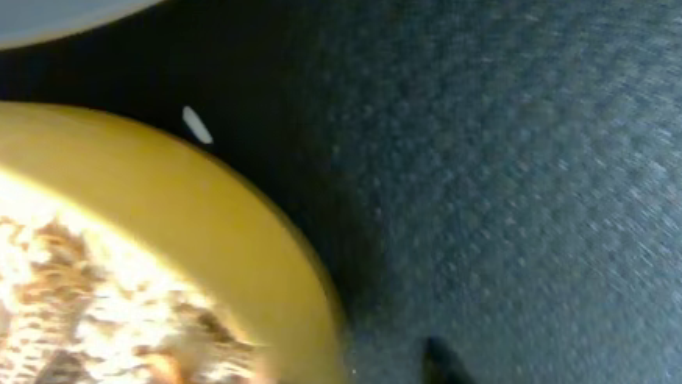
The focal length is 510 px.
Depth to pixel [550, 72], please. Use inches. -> Around 3.4 in.
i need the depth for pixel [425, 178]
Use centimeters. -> Estimated at 9.7 cm.
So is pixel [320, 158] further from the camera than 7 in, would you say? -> No
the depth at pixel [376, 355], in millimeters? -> Around 115 mm.
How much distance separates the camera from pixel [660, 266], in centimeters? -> Its depth is about 9.8 cm.
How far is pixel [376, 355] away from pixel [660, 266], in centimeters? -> I get 6.3 cm.
